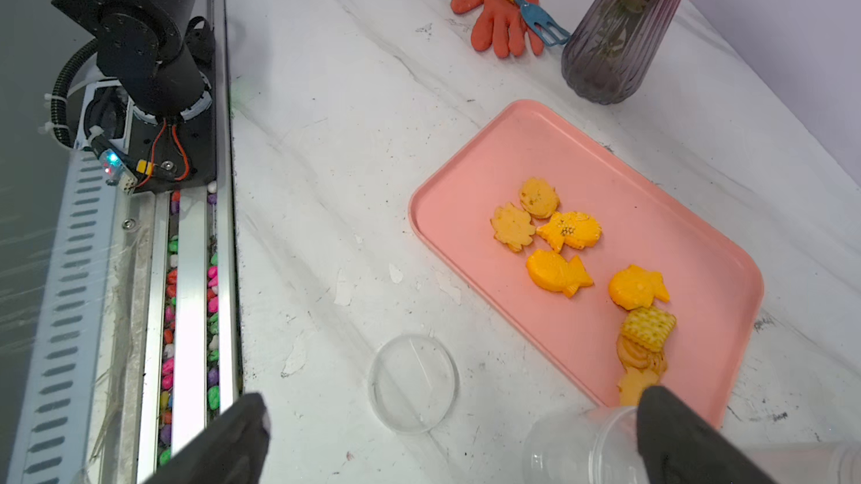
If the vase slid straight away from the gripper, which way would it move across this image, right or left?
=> right
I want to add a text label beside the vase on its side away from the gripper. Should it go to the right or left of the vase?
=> right
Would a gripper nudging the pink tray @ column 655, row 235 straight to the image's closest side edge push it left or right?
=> right
